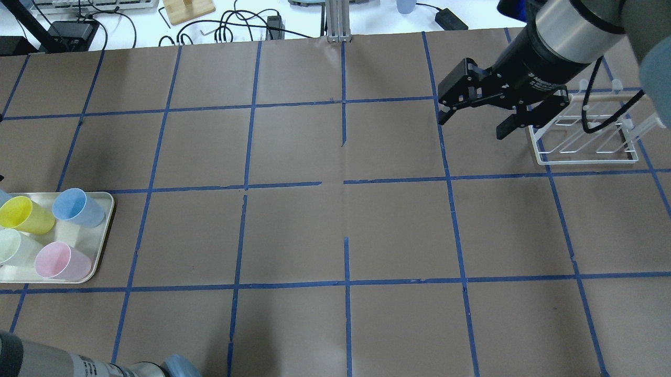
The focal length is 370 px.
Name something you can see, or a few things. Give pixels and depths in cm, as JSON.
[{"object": "black power adapter", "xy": [445, 19], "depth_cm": 116.2}, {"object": "aluminium frame post", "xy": [337, 16], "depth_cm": 98.8}, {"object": "black coiled cables on desk", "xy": [269, 19], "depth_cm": 121.5}, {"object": "blue cup on desk", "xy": [404, 7], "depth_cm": 118.6}]
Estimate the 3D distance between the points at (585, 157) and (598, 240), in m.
0.202
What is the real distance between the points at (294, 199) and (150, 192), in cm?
36.0
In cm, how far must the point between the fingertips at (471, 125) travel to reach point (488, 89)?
9.3
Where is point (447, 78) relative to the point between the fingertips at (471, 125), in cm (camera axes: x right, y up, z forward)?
-5.8, 4.2, -8.3
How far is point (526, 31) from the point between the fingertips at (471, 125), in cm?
16.4
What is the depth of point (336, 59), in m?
1.039
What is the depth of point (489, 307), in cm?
74.8
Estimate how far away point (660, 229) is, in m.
0.799
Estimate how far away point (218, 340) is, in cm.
74.9
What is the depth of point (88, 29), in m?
1.244
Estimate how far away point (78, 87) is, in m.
1.055
